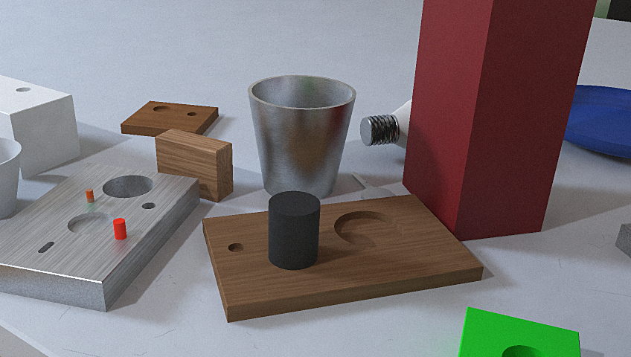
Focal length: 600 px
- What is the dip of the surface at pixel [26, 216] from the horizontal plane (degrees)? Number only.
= 0
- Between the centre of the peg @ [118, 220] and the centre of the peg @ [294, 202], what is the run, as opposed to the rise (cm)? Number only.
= 10
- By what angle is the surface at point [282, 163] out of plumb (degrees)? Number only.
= 9
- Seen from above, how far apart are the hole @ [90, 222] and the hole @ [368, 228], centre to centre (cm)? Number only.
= 18
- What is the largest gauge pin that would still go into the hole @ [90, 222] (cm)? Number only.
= 3
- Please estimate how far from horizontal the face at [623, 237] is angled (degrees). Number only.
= 90
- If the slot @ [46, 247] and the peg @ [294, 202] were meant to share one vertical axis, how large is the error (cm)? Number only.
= 14
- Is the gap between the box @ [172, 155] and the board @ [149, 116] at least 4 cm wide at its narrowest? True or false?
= True
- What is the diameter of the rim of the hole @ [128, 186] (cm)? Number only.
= 3
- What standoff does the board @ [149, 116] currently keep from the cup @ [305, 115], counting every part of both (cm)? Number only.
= 9
